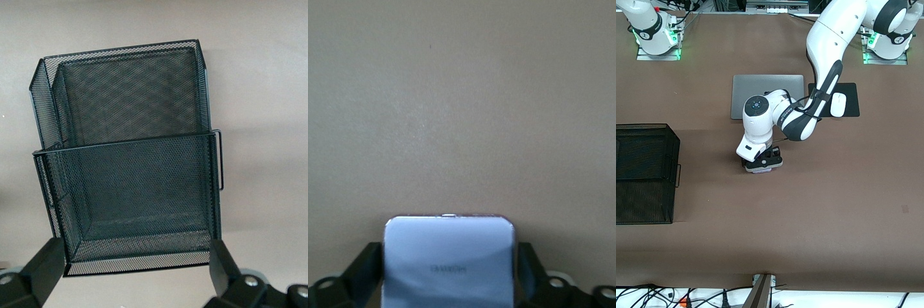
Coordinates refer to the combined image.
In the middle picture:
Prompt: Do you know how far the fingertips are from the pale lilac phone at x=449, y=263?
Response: About 4.3 cm

